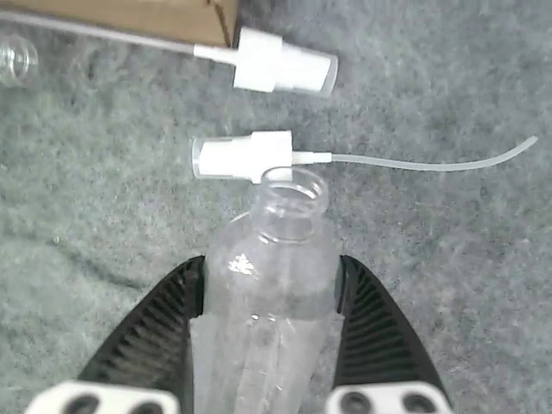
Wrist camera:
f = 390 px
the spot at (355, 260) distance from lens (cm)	13.4
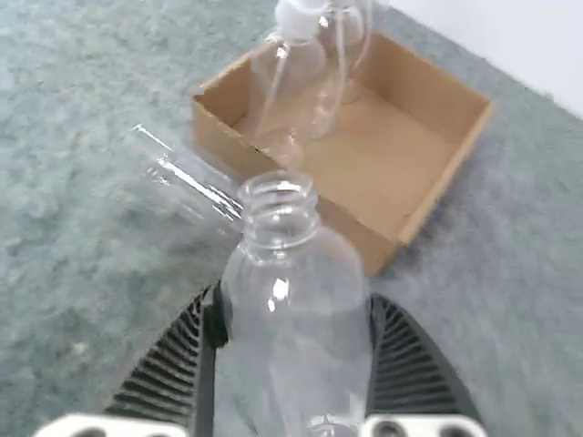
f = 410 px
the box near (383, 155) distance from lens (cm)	34.7
